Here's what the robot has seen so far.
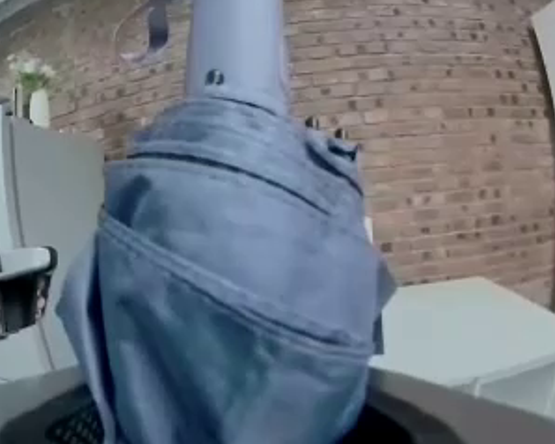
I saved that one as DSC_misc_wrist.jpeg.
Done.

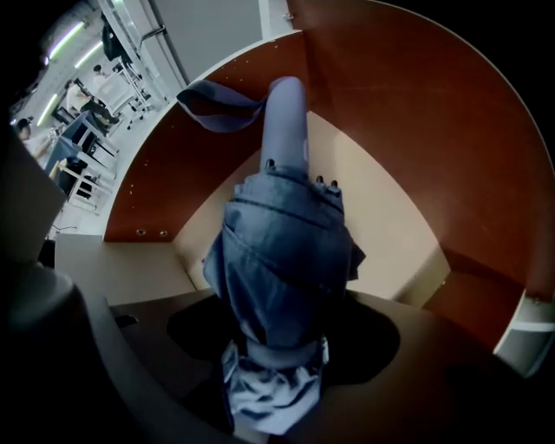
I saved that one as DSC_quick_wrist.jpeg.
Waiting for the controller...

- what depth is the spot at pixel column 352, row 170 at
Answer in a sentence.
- It's 24 centimetres away.
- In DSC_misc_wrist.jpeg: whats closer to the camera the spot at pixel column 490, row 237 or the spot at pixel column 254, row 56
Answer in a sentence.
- I'd say the spot at pixel column 254, row 56.
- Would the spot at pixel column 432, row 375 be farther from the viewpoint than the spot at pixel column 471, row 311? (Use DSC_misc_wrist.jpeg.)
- no
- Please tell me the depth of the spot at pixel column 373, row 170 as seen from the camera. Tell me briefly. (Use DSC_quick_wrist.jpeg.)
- About 22 centimetres from the camera.
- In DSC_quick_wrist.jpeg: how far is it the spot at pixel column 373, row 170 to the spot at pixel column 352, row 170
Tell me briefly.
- roughly 4 centimetres
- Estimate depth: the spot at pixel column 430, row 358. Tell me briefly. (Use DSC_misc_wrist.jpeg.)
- Approximately 67 centimetres.
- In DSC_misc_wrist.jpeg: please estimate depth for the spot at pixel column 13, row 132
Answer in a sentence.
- The camera is 58 centimetres from the spot at pixel column 13, row 132.
